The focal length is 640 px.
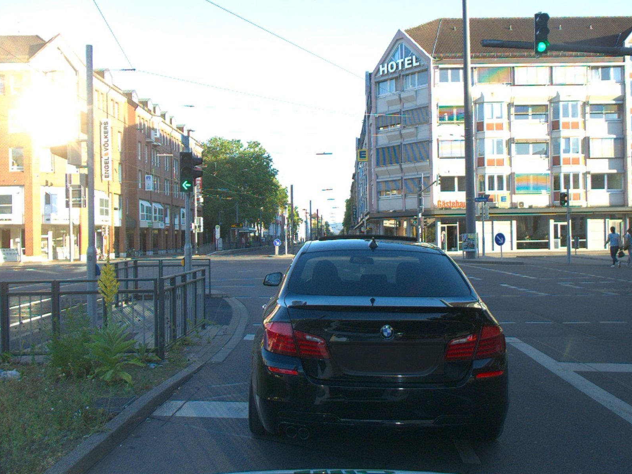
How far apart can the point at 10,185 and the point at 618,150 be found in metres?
54.2

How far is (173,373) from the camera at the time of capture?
6765mm

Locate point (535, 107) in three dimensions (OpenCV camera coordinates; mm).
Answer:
(19518, -10984, 56830)

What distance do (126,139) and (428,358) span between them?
74.9 m

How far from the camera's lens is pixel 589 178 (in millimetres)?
57262

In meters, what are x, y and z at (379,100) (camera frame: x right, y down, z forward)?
(6.08, -12.37, 60.78)

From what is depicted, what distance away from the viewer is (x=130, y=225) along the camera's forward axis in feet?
239

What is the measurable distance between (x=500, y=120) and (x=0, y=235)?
48.0 metres

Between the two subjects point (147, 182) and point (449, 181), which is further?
point (147, 182)

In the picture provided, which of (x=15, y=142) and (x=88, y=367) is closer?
(x=88, y=367)

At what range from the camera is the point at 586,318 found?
11821 mm

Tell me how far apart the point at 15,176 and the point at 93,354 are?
55.5 metres

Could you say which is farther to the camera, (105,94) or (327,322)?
(105,94)

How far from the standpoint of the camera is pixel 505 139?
56646 mm

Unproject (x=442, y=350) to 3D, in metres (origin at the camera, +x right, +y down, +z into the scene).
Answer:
(0.77, 0.66, 3.90)

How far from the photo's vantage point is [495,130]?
5657 cm

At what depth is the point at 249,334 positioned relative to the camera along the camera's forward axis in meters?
9.50

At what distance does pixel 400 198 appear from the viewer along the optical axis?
59129 mm

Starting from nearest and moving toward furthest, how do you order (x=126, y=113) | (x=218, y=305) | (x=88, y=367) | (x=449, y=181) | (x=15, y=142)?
(x=88, y=367) → (x=218, y=305) → (x=15, y=142) → (x=449, y=181) → (x=126, y=113)

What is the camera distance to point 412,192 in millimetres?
58026

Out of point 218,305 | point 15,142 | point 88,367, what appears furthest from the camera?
point 15,142

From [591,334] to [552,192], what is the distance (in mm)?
50256

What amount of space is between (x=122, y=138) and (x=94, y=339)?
66.7 metres
